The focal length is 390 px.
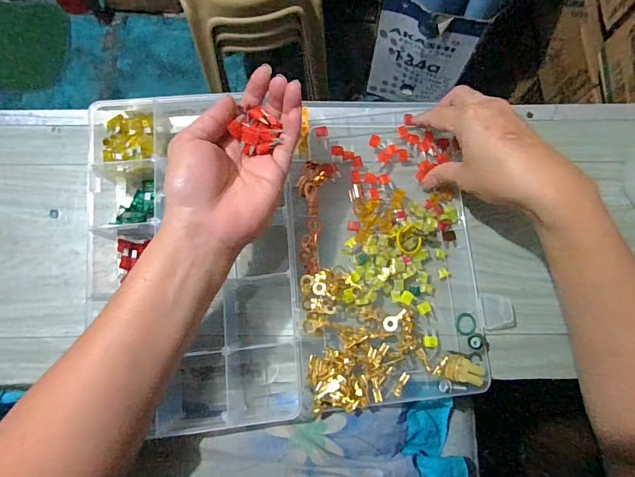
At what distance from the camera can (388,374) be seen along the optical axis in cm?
32.9

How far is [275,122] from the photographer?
0.967 feet

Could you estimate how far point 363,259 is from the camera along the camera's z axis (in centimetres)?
34.8

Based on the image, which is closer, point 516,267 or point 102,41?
point 516,267

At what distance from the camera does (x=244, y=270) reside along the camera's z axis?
36.8cm

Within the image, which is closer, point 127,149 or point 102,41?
point 127,149

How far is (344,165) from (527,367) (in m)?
0.247

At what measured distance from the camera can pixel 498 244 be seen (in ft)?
1.218

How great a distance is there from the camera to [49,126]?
0.394 metres

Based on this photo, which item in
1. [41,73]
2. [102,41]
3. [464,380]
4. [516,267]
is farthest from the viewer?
[41,73]

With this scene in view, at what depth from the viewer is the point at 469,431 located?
41.1 cm

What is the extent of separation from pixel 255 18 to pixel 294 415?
2.718 feet

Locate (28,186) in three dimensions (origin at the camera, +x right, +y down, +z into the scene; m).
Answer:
(-0.286, -0.052, 0.386)

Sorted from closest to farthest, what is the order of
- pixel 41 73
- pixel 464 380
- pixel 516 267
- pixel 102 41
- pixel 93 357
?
pixel 93 357 → pixel 464 380 → pixel 516 267 → pixel 102 41 → pixel 41 73

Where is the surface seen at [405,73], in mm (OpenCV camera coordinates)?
(248, -467, 1102)

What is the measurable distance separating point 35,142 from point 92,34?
1205 millimetres

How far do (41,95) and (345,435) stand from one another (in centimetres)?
156.1

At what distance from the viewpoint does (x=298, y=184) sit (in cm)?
35.1

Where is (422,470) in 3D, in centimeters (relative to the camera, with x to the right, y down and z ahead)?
(9.3, 20.6, 34.5)

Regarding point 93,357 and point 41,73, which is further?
point 41,73

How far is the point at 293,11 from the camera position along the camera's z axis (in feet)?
2.746

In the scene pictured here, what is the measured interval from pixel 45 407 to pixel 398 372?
255 mm

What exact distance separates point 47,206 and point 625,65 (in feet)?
2.996
